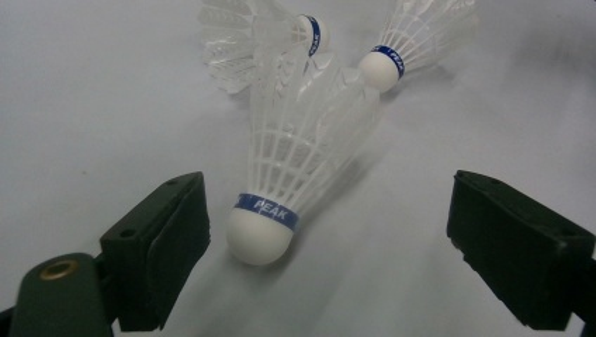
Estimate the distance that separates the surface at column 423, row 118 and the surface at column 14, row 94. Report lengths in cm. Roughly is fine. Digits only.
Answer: 23
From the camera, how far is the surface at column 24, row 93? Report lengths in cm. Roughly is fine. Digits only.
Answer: 16
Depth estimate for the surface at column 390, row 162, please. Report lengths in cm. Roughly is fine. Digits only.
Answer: 17
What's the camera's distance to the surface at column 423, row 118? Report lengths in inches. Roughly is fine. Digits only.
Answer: 8
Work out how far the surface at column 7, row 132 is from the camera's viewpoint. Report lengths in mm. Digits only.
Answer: 145
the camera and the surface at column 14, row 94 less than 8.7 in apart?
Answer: yes
